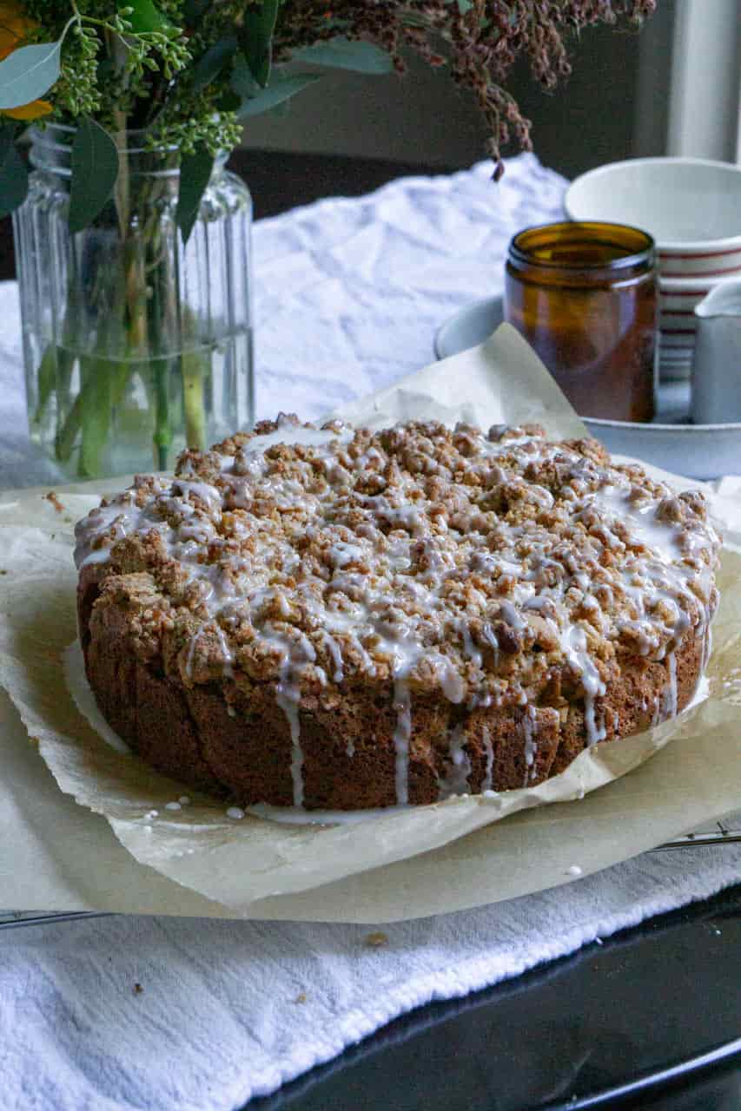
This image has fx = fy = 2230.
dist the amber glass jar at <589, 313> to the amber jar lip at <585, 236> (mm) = 52
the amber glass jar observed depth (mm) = 1088
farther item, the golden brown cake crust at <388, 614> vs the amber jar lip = amber jar lip
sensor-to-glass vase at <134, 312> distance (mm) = 1032
